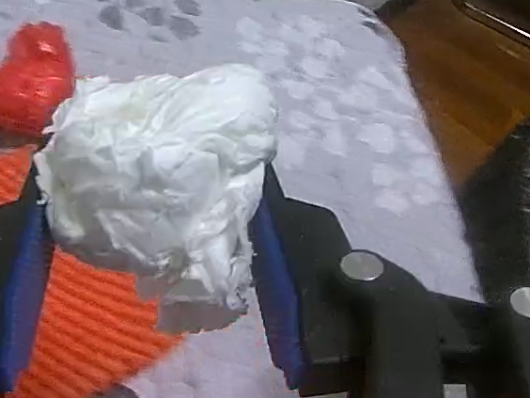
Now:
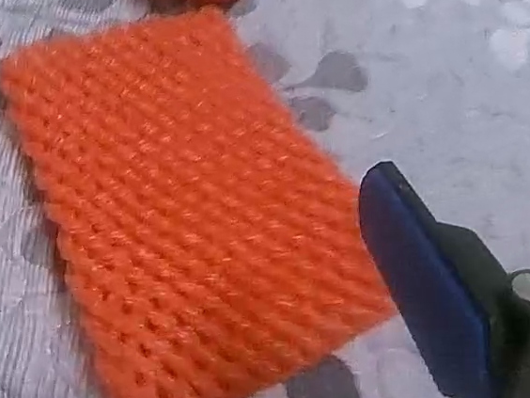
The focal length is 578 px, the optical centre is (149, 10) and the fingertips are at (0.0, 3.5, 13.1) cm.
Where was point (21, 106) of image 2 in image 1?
out of view
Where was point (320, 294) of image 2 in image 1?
[105, 344]
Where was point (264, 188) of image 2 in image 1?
[66, 275]
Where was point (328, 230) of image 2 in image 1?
[112, 302]
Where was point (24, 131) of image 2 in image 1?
out of view
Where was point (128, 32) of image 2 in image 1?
out of view
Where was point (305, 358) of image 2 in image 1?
[96, 387]
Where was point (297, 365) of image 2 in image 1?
[90, 391]
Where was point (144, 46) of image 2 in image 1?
out of view
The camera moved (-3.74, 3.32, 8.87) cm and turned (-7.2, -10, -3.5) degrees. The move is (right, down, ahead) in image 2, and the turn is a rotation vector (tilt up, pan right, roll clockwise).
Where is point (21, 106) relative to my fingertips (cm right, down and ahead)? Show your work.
In image 1: out of view, so can't triangulate
Depth ≈ 19.7 cm
Right of the camera ≈ -4.5 cm
Down from the camera ≈ 3.4 cm
From the fingertips = (right, down, depth) − fingertips = (-4.5, 3.4, 19.7) − (0.0, 3.5, 13.1) = (-4.5, -0.1, 6.6) cm
If I closed now, would that point be between the fingertips? no
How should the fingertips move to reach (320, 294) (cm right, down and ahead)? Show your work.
In image 1: (105, 344)
Lens distortion: too large to triangulate
Depth ≈ 15.1 cm
Right of the camera ≈ 5.1 cm
Down from the camera ≈ 8.4 cm
From the fingertips = (right, down, depth) − fingertips = (5.1, 8.4, 15.1) − (0.0, 3.5, 13.1) = (5.1, 4.9, 2.0) cm
If I closed now, would that point be between the fingertips? no
